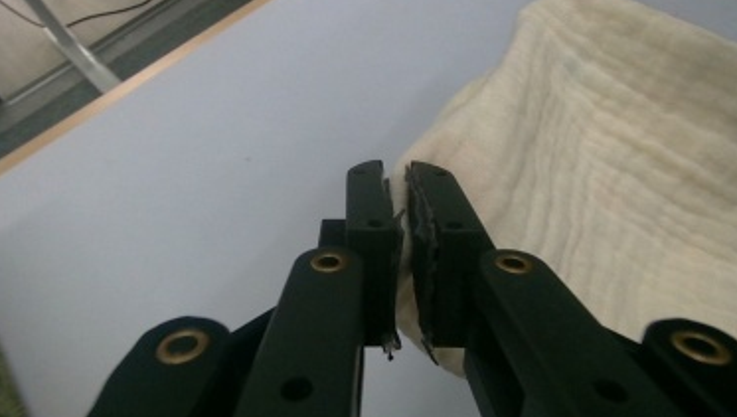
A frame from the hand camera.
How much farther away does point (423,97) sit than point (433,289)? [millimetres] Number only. 213
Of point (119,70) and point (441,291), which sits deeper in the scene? point (119,70)
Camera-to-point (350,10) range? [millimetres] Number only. 358
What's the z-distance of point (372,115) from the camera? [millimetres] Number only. 297
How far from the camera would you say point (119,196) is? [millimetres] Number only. 282
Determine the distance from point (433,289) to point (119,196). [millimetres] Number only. 265
